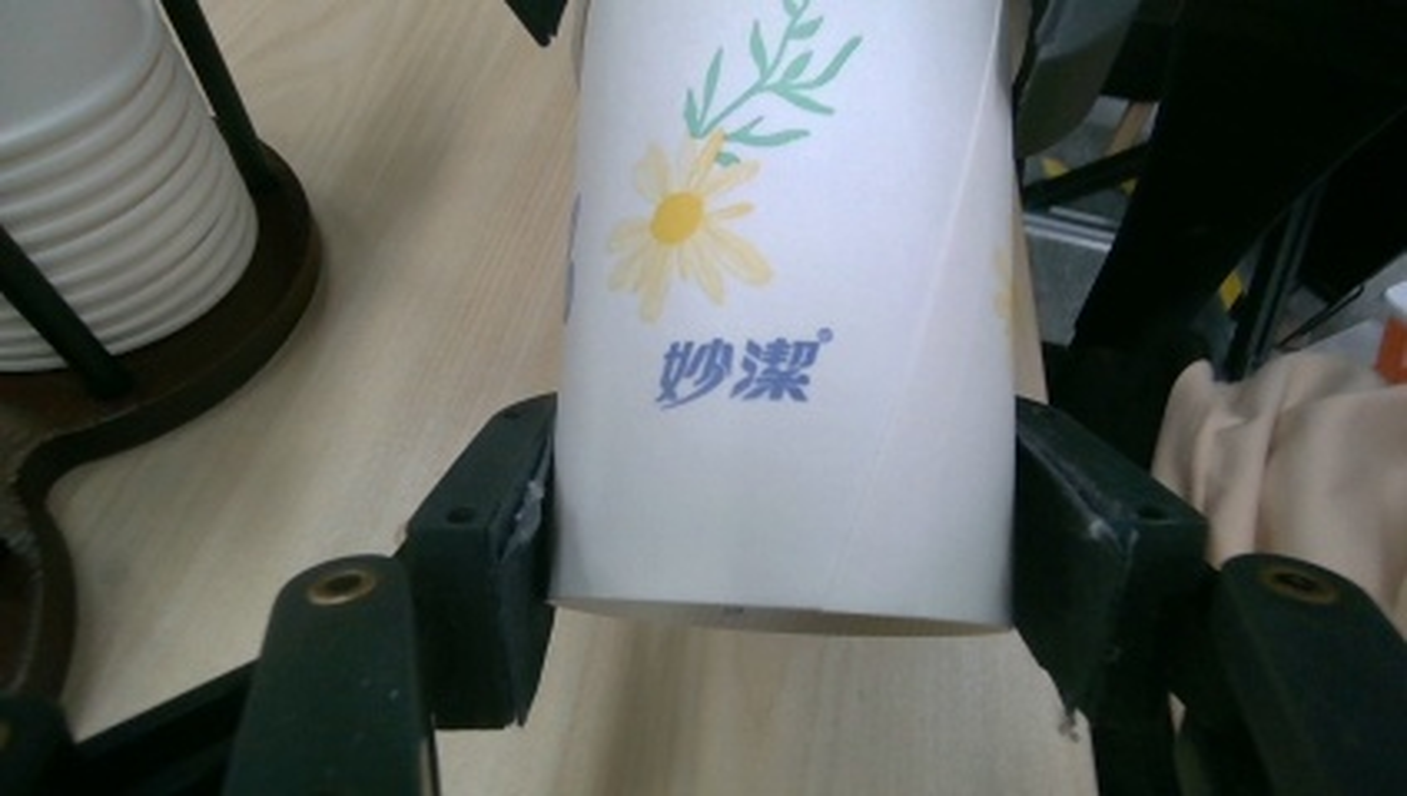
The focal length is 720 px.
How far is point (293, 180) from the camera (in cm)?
18.6
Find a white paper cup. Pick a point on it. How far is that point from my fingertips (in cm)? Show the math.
Where the fingertips would meet: at (765, 446), depth ≈ 11.4 cm
White paper cup: at (784, 412), depth ≈ 6.0 cm
Ahead = object depth − fingertip depth = 6.0 − 11.4 = -5.4 cm
Right of the fingertips ≈ -0.3 cm
Down from the fingertips ≈ -0.6 cm
Distance = √(ahead² + right² + down²) = √((-5.4)² + (-0.3)² + (-0.6)²) = 5.4 cm
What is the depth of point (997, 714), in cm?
15.1
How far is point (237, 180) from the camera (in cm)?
16.5
